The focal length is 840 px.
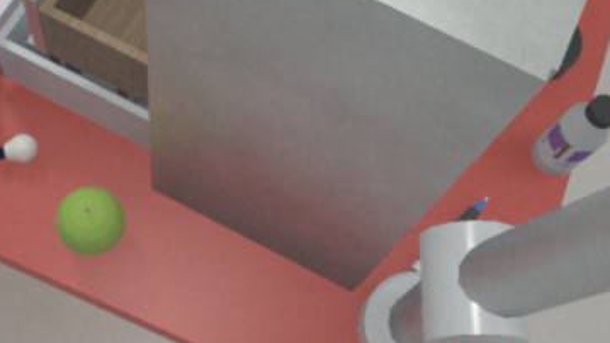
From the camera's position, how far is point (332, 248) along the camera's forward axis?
0.727 m

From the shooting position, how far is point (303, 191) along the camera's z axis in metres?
0.646

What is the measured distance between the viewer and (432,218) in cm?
84.6

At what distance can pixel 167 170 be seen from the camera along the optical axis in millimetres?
744

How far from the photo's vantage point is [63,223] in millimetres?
733

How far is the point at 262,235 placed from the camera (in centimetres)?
77.9

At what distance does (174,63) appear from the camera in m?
0.558

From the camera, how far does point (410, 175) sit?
0.547 meters

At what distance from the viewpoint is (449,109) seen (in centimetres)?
46.0
